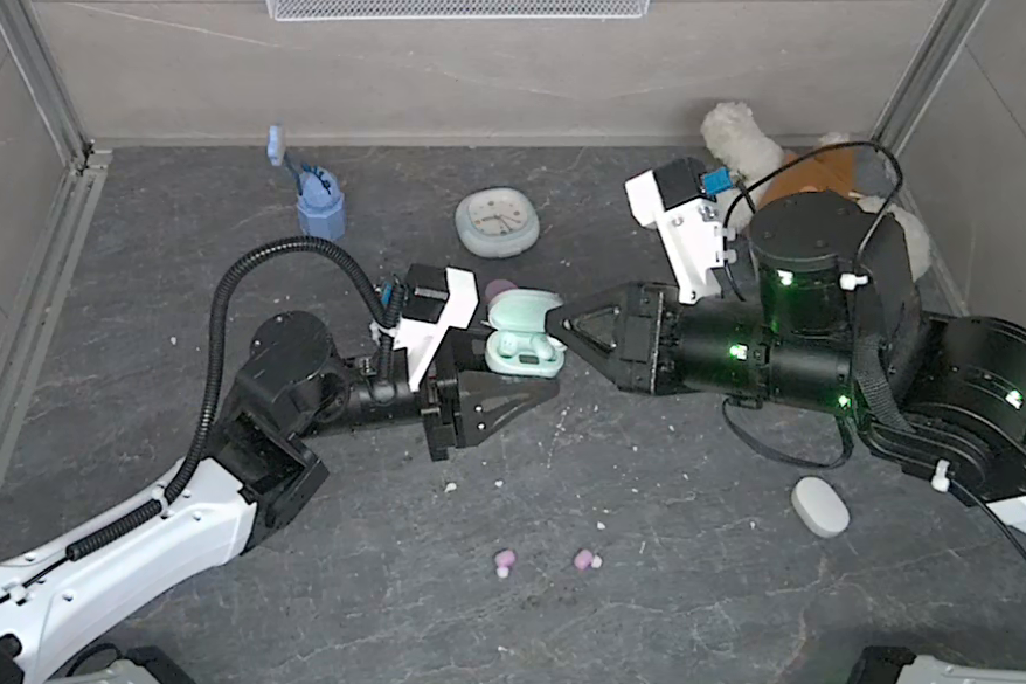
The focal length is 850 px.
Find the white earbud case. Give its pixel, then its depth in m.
(827, 515), 0.852 m
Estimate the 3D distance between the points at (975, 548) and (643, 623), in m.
0.359
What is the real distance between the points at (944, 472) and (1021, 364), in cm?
6.7
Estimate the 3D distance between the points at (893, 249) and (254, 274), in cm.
34.7
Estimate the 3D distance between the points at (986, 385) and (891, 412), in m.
0.044
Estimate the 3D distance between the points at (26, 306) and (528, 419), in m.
0.672
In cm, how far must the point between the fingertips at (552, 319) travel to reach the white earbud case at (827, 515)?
46.3
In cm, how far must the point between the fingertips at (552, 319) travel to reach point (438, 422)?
10.8
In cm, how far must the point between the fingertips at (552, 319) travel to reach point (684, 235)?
11.1
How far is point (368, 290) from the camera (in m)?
0.565
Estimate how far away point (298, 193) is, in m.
1.060
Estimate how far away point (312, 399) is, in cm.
58.8
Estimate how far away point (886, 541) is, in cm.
87.6
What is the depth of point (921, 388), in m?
0.422
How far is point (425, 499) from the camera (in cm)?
89.8
